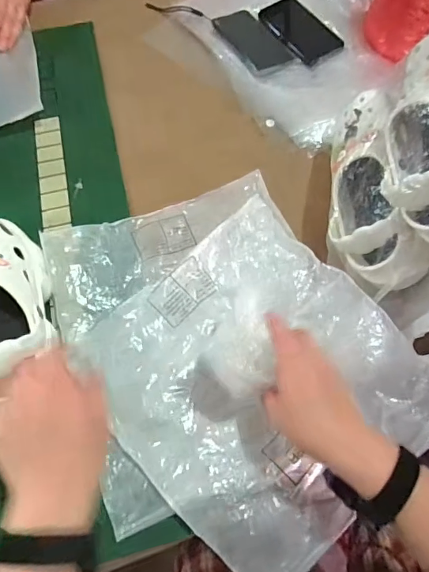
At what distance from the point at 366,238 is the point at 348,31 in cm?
47.5

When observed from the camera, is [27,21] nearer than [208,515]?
No

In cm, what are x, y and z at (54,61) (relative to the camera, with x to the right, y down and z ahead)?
(-26.7, -37.8, 79.5)

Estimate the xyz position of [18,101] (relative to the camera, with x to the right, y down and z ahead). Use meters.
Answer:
(-0.297, -0.281, 0.722)

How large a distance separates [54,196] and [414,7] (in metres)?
0.615

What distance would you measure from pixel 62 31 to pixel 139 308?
1.875ft

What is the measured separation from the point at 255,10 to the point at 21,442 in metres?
0.756

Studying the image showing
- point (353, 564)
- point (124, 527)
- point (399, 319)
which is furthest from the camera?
point (353, 564)

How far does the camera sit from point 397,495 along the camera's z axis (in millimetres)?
376

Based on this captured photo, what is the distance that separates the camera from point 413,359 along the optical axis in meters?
0.464

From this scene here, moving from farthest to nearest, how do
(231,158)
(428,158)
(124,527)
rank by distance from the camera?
(231,158)
(124,527)
(428,158)

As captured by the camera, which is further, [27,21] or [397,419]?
[27,21]

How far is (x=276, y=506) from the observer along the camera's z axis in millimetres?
458

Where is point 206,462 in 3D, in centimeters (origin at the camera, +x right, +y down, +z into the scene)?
(-0.8, 18.5, 47.9)

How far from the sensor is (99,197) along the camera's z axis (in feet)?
2.211

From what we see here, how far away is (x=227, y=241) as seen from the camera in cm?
57.9

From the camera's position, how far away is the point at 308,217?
0.617m

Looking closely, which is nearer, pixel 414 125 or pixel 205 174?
pixel 414 125

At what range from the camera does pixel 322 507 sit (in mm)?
461

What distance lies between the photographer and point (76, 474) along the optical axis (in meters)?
0.344

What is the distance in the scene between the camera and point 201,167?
2.261 ft

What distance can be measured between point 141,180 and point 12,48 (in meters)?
0.371

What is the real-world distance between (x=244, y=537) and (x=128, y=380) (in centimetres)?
20.6
